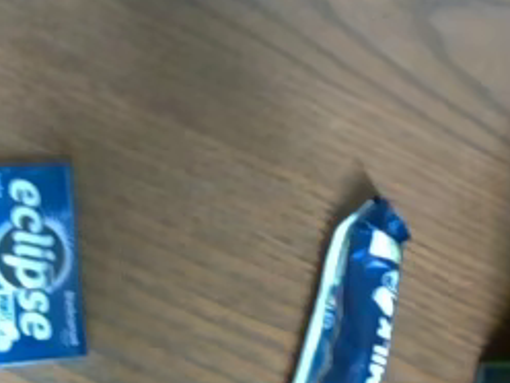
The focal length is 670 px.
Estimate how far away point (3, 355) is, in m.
0.250
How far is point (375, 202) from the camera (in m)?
0.301
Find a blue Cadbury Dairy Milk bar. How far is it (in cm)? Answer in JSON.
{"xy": [346, 340], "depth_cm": 28.7}
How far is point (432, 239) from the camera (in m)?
0.330
